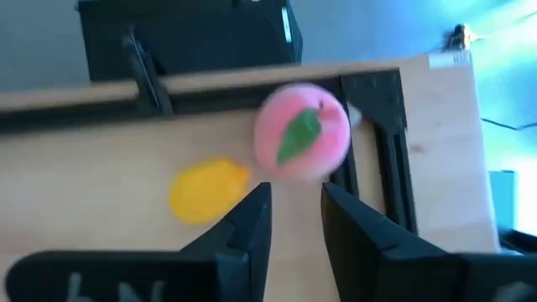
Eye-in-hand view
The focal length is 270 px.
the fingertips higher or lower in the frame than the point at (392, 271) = higher
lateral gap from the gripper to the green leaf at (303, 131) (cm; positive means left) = -1.4
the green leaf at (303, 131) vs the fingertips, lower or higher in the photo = higher
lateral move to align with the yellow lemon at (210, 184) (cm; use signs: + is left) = +5.4
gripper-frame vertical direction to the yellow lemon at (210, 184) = down
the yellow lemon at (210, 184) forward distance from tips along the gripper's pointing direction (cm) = 8.8
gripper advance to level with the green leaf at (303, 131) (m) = 0.079
